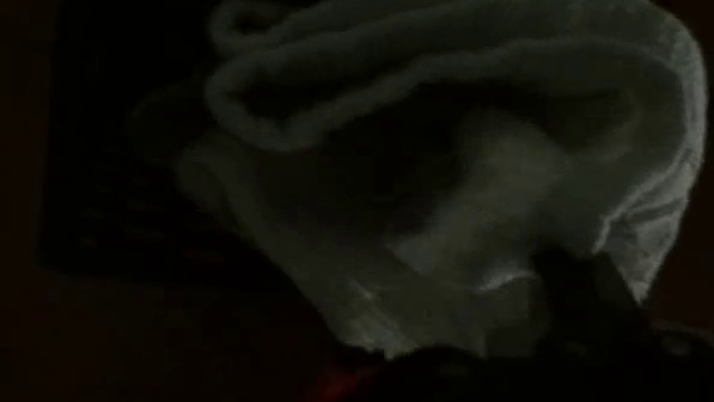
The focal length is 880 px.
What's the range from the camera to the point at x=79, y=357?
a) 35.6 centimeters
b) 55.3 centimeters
a)
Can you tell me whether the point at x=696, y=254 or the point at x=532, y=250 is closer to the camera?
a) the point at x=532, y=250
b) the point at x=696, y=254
a)
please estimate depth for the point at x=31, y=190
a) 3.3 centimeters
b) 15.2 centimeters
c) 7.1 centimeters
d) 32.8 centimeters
d)
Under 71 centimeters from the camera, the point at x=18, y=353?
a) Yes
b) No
a)
